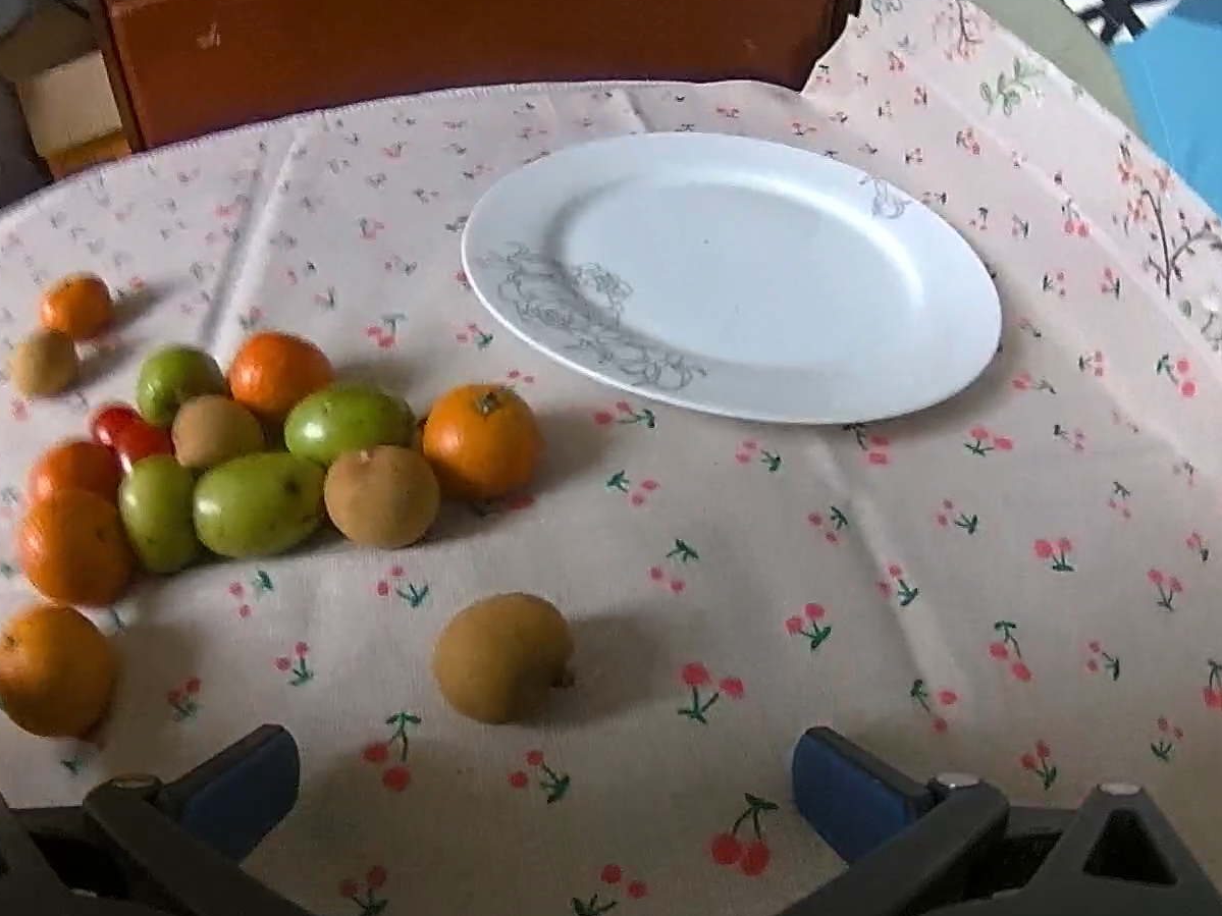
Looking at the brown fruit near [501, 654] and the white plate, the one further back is the white plate.
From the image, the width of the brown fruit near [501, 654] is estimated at 1.2 inches.
